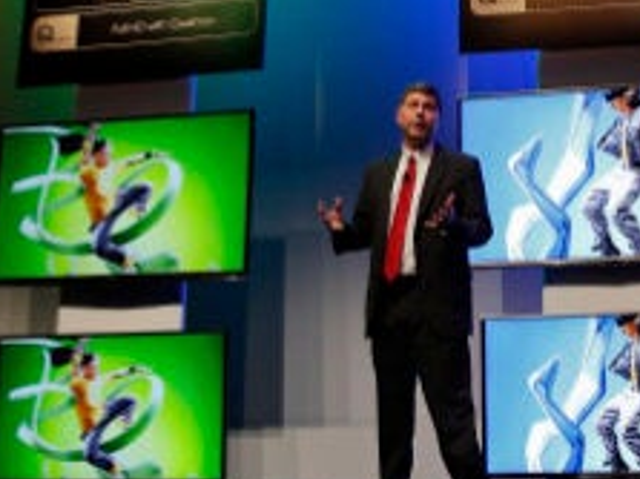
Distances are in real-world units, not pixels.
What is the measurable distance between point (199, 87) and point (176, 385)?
5.56ft

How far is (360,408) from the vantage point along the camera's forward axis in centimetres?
523

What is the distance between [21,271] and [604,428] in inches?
101

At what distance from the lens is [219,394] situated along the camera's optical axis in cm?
475

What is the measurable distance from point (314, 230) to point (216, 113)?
0.84m

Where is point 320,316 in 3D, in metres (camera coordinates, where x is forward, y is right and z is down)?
(5.39, 0.01, 0.36)

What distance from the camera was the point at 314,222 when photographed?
5459mm

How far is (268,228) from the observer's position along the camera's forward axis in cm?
555

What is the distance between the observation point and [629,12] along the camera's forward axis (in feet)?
14.9

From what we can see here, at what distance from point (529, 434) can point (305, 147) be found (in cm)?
193

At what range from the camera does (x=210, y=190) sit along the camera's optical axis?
4.90m

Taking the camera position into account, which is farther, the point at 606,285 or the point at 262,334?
the point at 262,334

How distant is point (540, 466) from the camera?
168 inches

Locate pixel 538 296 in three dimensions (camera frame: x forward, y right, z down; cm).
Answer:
(507, 99, 26)

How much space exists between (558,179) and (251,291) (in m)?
1.72

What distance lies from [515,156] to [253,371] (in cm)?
172

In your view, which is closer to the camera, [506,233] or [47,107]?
[506,233]

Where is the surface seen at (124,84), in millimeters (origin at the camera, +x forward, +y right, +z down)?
(5419, -892, -724)

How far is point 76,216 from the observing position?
5067 mm

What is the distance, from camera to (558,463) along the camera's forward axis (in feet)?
14.0

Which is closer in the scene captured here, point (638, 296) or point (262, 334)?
point (638, 296)
